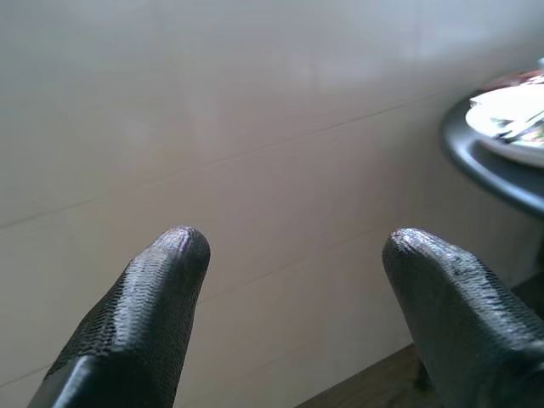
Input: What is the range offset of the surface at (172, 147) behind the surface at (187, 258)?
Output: 34.3 cm
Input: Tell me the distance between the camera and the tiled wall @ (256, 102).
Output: 45.0 cm
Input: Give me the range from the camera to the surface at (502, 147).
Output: 34.6 cm
